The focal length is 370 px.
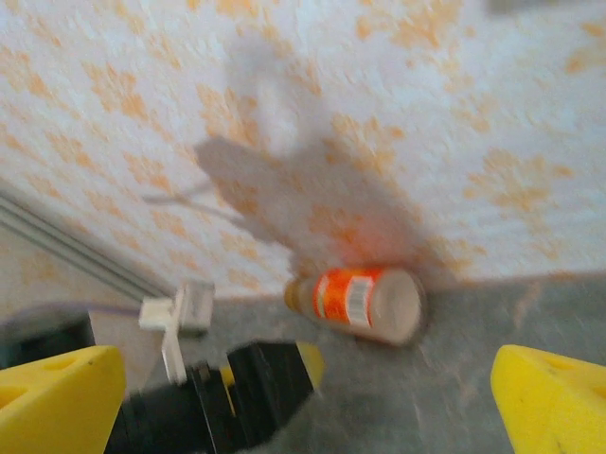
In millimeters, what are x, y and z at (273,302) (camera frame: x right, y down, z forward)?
(-44, 102, 483)

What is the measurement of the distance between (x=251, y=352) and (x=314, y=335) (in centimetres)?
15.0

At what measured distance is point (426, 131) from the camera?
213 millimetres

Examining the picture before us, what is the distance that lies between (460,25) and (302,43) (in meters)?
0.078

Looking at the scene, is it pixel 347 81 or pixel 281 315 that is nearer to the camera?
pixel 347 81

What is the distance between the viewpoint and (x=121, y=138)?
0.325 meters

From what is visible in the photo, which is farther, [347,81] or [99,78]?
[99,78]

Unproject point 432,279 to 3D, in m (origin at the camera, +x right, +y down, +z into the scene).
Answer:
(0.111, 0.049, 0.328)

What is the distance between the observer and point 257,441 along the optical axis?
0.234 meters

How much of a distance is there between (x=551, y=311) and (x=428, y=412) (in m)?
0.113

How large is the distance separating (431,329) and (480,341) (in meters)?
0.042

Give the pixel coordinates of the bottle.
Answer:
(355, 299)

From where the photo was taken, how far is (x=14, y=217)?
557 millimetres

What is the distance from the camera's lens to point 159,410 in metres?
0.254

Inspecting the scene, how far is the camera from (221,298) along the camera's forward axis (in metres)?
0.579

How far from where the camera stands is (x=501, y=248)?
0.270m

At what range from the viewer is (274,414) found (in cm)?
24.3

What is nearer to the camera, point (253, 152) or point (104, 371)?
point (104, 371)
